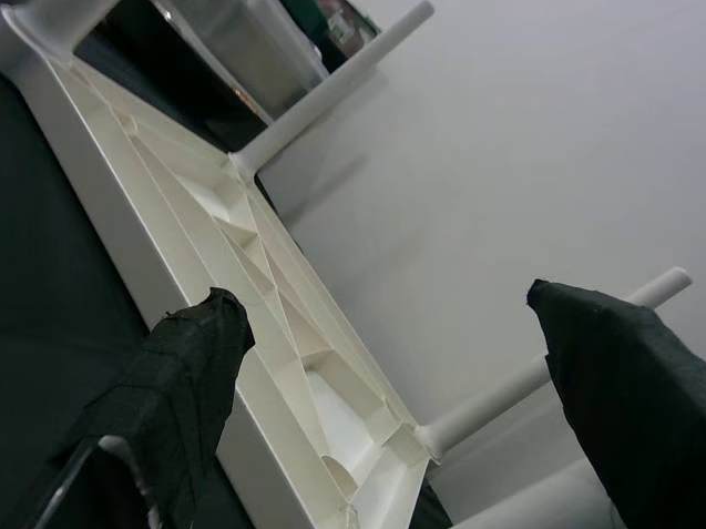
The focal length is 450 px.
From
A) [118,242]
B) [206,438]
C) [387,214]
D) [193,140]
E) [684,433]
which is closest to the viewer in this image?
[684,433]

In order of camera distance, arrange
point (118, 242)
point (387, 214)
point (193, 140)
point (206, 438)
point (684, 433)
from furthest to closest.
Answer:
point (387, 214) → point (193, 140) → point (118, 242) → point (206, 438) → point (684, 433)

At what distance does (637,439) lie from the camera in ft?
0.223

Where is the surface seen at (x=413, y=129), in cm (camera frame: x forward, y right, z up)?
(78.5, 10.9, 23.9)

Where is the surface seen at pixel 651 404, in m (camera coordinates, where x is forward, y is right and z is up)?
(0.065, 0.044, -0.021)

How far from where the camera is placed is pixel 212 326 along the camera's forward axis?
84mm

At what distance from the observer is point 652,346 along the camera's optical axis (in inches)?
2.66

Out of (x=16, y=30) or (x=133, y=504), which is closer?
(x=133, y=504)

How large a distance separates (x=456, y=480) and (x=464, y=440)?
0.051m

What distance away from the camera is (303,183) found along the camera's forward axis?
825mm

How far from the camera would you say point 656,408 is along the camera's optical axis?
0.064 meters

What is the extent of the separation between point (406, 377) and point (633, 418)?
1.946 feet

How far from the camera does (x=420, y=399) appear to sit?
2.051 feet

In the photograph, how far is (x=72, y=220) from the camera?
29.4 cm

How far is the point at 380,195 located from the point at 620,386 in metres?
0.710

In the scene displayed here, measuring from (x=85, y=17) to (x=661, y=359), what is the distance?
17.16 inches

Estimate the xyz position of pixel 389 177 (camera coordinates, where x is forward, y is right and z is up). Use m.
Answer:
(0.773, 0.065, 0.150)

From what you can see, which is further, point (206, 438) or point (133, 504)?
point (206, 438)

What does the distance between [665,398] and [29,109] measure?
1.370ft

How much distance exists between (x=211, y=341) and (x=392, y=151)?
2.435ft

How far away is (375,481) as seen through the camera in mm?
400

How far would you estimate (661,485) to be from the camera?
0.208 feet
